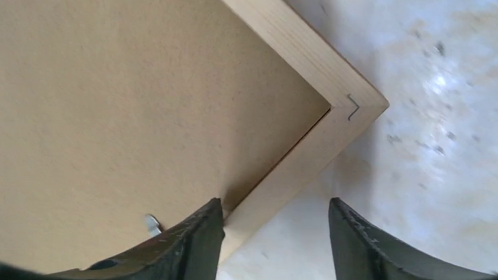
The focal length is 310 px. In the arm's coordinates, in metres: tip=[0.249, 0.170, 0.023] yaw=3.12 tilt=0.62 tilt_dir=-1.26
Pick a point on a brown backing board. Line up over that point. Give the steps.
Brown backing board: pixel (148, 108)
Where the gripper would land: (276, 203)
Offset right in the picture ≈ -0.070 m
Offset up in the picture ≈ 0.042 m
Picture right, in the arm's axes = (cos(yaw), sin(yaw)) = (cos(3.12), sin(3.12)) = (-1.000, 0.022)
Picture up, in the arm's axes = (-sin(yaw), cos(yaw)) = (-0.022, -1.000)
Move = offset right · picture right + offset up · picture up = -0.070 · (-1.000, 0.022) + 0.042 · (-0.022, -1.000) = (0.069, -0.044) m
New position = tip + move = (0.249, 0.170) + (0.069, -0.044) = (0.318, 0.126) m
Length of the move = √(0.069² + (-0.044)²) = 0.082 m
Lined up before the move (within 0.02 m)? 0.082 ≥ 0.02, so no
